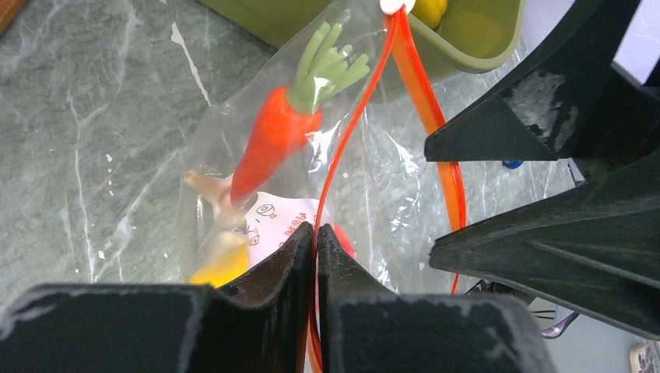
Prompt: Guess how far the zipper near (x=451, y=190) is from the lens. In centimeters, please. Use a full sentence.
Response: The photo places the zipper near (x=451, y=190) at a depth of 19.3 cm.

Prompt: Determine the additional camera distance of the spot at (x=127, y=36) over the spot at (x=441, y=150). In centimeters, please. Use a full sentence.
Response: The distance from the camera to the spot at (x=127, y=36) minus the distance to the spot at (x=441, y=150) comes out to 11.9 cm.

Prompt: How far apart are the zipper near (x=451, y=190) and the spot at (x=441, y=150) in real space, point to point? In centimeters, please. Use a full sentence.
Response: A string stretched from the zipper near (x=451, y=190) to the spot at (x=441, y=150) would measure 2.6 cm.

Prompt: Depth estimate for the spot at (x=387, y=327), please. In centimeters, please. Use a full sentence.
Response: The distance between the lens and the spot at (x=387, y=327) is 3.2 cm.

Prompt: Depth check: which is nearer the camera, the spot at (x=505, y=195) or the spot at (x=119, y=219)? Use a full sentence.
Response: Looking at the spot at (x=505, y=195) and the spot at (x=119, y=219), the camera sits closer to the spot at (x=119, y=219).

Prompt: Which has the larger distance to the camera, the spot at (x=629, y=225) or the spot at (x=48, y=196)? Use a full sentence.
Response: In this photo, of the spot at (x=629, y=225) and the spot at (x=48, y=196), the more distant one is the spot at (x=48, y=196).

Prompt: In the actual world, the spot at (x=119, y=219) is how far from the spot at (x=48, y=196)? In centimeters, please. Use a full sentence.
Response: The vector from the spot at (x=119, y=219) to the spot at (x=48, y=196) has a length of 5.3 cm.

